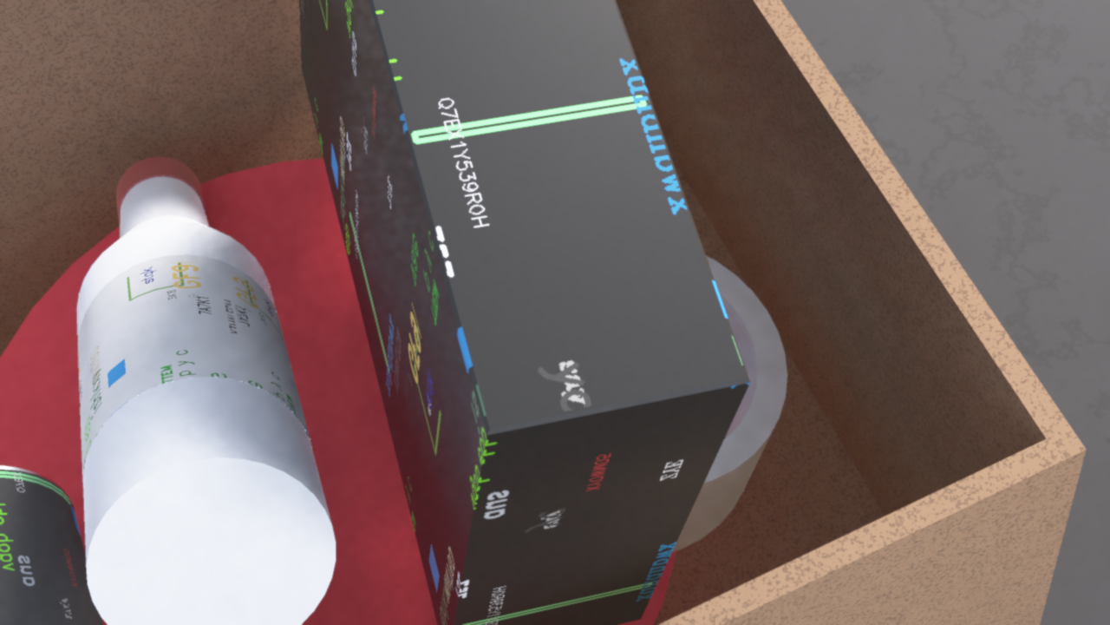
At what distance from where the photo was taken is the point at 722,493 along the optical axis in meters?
0.541

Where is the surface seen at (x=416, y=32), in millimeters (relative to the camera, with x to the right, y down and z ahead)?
(-32, -65, 399)

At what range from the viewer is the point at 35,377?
607 millimetres

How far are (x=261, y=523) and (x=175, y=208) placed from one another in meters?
0.183

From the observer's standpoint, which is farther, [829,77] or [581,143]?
[829,77]

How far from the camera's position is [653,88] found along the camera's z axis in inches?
28.44

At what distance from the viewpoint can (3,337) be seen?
69.6cm

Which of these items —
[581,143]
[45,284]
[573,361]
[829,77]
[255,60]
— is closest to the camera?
[573,361]

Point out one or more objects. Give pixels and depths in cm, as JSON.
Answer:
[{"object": "bottle", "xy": [192, 425], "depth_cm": 42.2}]

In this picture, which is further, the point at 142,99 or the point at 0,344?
the point at 0,344

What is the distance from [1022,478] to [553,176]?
142 mm

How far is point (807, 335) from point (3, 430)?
0.954ft

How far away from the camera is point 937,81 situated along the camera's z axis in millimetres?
752

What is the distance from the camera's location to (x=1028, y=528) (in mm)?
459

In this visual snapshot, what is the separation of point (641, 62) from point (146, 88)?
21.1 centimetres

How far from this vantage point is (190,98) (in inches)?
24.85

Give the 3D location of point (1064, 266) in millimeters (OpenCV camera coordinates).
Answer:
(206, -18, 699)

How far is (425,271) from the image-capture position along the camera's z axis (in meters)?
0.393
